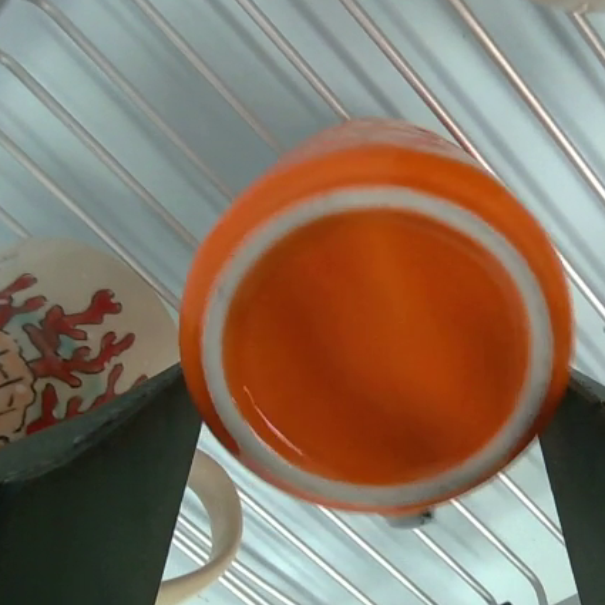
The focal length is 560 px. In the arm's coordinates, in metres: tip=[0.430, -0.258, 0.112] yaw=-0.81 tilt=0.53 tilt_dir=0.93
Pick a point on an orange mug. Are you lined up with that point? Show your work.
Orange mug: pixel (376, 313)
Where the gripper would land: (366, 370)
Error right in the picture: about 0.006 m
Error up in the picture: about 0.028 m
Picture right, in the arm's axes = (cos(yaw), sin(yaw)) = (cos(-0.81), sin(-0.81)) = (0.689, -0.724)
Picture up, in the arm's axes = (-sin(yaw), cos(yaw)) = (0.724, 0.689)
Move = error right * picture right + error up * picture up = 0.006 * (0.689, -0.724) + 0.028 * (0.724, 0.689) = (0.024, 0.015) m
New position = tip + move = (0.430, -0.258) + (0.024, 0.015) = (0.454, -0.243) m
Distance to move = sqrt(0.024^2 + 0.015^2) = 0.028 m
Lined up (within 0.02 m)? 0.028 >= 0.02, so no
